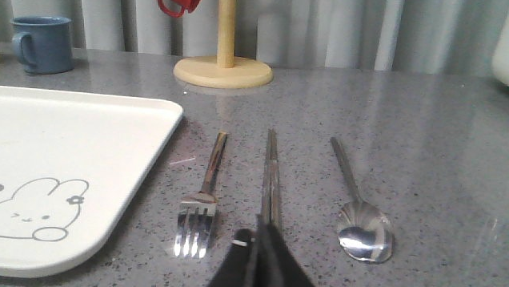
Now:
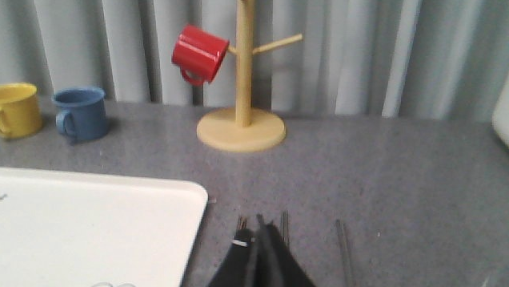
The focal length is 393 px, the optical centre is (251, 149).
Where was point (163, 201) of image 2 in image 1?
[130, 118]
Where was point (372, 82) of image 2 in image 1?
[364, 33]
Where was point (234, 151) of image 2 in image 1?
[215, 87]
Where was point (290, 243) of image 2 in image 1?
[279, 154]
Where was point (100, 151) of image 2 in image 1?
[61, 80]
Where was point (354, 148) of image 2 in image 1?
[347, 89]
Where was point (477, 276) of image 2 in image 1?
[497, 183]
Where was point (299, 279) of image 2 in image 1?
on the gripper
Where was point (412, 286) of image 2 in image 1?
[424, 190]
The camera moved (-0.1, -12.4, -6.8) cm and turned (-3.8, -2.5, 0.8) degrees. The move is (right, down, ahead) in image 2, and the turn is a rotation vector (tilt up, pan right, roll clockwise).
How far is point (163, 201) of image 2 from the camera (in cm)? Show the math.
Same point in image 1: (130, 118)
Lens distortion: small
With the camera's turn undone = (130, 118) rotated by (3.8, 2.5, -0.8) degrees = (147, 94)
Disparity in y = 94 - 201 = -107 px
Pixels from centre = 94 - 149 = -55 px
Depth = (focal length · move down - pixels from centre · move ahead) / disparity = (393 · (-12.4) - (-55) · (-6.8)) / (-107) = (-4873.2 - 374) / (-107) = -5247.2 / (-107) = 49.0 cm
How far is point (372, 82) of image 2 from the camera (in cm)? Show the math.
Same point in image 1: (364, 33)
Lens distortion: small
With the camera's turn undone = (364, 33) rotated by (3.8, 2.5, -0.8) degrees = (384, 0)
Disparity in y = 0 - 82 = -82 px
Pixels from centre = 0 - 149 = -149 px
Depth = (focal length · move down - pixels from centre · move ahead) / disparity = (393 · (-12.4) - (-149) · (-6.8)) / (-82) = (-4873.2 - 1013.2) / (-82) = -5886.4 / (-82) = 71.8 cm
